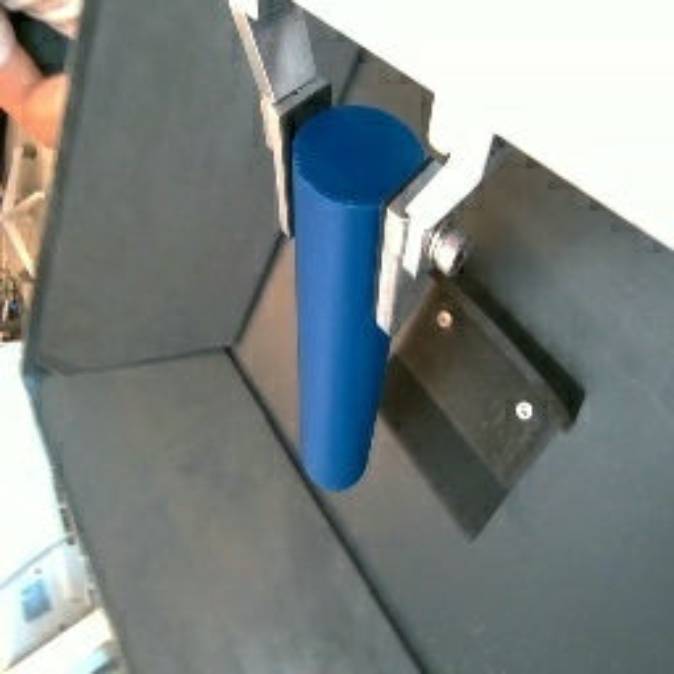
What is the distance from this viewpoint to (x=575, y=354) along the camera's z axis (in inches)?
10.99

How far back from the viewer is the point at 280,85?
0.126 m

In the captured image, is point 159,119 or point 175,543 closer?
point 159,119

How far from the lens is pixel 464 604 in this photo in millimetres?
337

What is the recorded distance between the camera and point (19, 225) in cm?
259.0

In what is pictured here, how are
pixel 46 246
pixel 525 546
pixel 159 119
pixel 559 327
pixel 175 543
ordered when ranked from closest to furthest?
pixel 559 327 < pixel 525 546 < pixel 159 119 < pixel 175 543 < pixel 46 246

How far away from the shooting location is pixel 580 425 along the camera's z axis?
279 millimetres

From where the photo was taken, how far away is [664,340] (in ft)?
0.821

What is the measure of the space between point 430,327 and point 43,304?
0.422 metres

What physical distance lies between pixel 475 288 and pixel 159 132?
0.983 ft

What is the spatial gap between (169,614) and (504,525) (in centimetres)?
30.6

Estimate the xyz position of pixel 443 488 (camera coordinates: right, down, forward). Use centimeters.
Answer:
(8.5, 8.5, 30.5)

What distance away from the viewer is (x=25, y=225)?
8.503 feet

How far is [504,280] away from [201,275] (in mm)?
299

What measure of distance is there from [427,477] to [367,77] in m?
0.257

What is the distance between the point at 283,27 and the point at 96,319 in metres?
0.426

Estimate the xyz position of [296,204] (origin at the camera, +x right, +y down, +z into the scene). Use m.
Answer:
(-0.010, -0.030, 0.125)

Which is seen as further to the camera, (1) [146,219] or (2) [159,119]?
(1) [146,219]

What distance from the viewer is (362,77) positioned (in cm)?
35.9

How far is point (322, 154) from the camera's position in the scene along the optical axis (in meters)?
0.121

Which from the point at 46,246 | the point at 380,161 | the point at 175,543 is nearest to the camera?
the point at 380,161

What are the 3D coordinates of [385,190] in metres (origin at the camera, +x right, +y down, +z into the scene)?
(0.016, -0.030, 0.113)

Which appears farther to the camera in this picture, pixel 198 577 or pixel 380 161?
pixel 198 577
